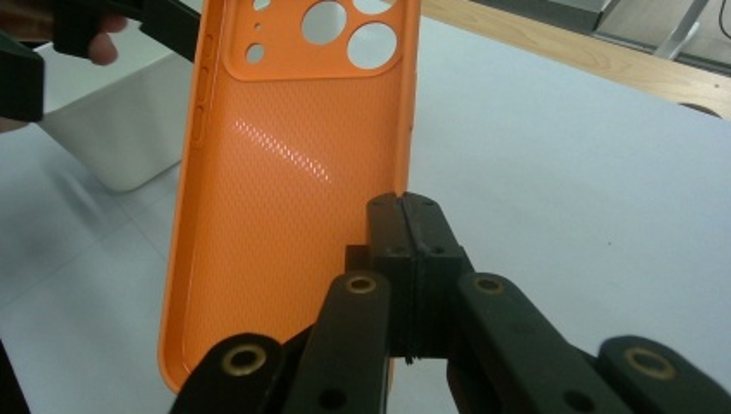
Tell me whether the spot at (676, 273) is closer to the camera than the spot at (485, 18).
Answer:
yes
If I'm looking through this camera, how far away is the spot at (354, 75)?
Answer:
about 0.160 metres
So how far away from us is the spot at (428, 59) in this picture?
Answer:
about 0.404 metres
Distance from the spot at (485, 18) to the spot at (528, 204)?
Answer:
about 0.317 metres
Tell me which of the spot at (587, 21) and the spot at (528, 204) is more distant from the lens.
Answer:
the spot at (587, 21)
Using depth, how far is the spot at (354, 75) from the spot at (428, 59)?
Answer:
about 0.275 metres
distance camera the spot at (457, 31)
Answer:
about 0.431 metres
